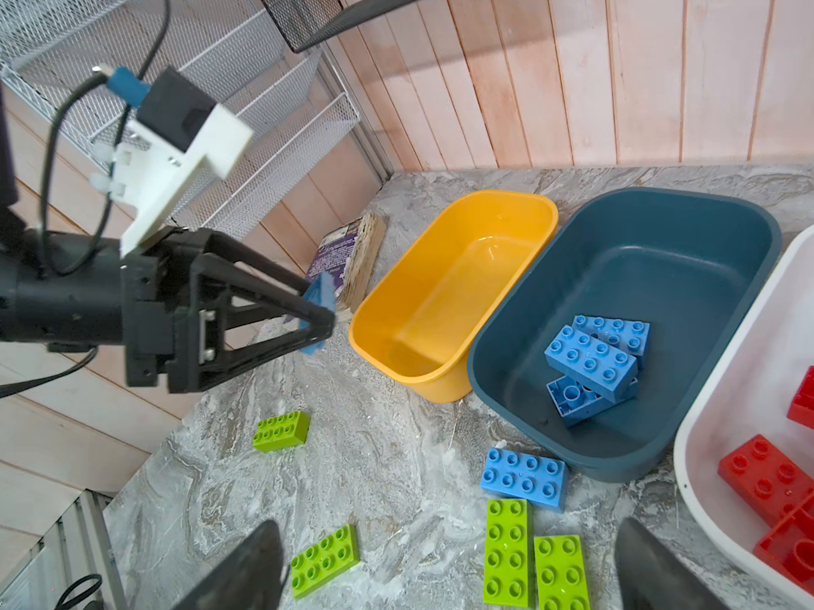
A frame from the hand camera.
If you index the photo as a matrix with rows counted from the top, does the lime green brick at pixel (509,589) sit in a later row than the blue lego at pixel (528,477)?
[a] yes [b] no
=> [a]
Dragging the green lego at pixel (559,555) to the right in the image: toward the centre or away from the centre?
[a] toward the centre [b] away from the centre
=> [b]
If the gripper moves right in the camera's view, relative to the lime green brick at pixel (509,589) is it heading away from it or toward it?
[a] away from it [b] toward it
=> [b]
